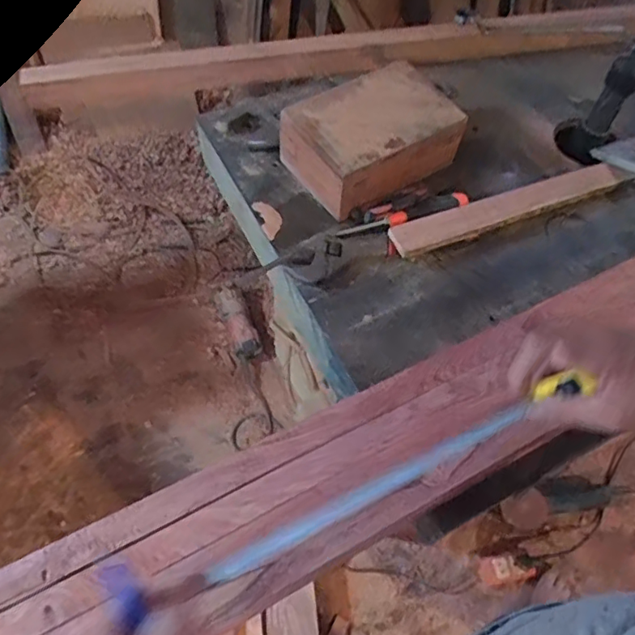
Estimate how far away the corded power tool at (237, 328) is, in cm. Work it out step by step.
Edge pixels: (224, 288), (252, 358)
Real size across the view ≈ 20.0 cm
Size in the image = √((252 - 224)² + (358 - 288)²) = 75 px
Focal length ≈ 560 px
Distance from the camera = focal length × real size / size in the image = 560 × 20.0 / 75 = 149.3 cm
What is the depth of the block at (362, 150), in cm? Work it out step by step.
Edge pixels: (293, 176), (447, 96)
Real size across the view ≈ 23.4 cm
Size in the image = √((447 - 293)² + (176 - 96)²) = 174 px
Distance from the camera = focal length × real size / size in the image = 560 × 23.4 / 174 = 75.3 cm
